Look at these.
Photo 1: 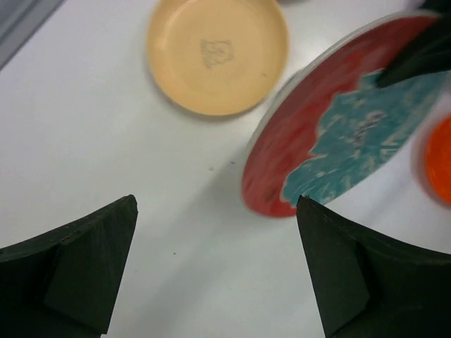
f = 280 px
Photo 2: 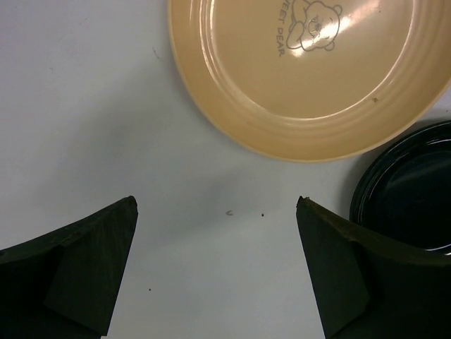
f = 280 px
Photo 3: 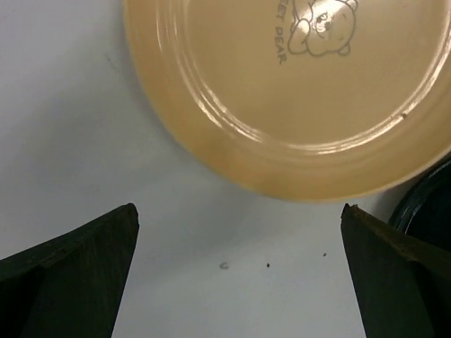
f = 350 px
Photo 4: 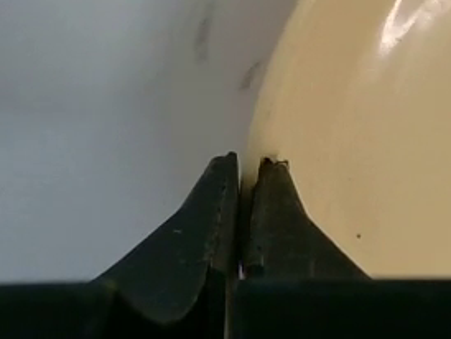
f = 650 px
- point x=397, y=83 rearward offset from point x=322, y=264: 7.2 cm
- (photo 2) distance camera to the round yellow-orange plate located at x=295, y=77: 21.0 cm
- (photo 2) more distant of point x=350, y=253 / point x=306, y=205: point x=306, y=205
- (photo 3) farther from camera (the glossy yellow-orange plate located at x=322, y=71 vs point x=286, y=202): point x=286, y=202
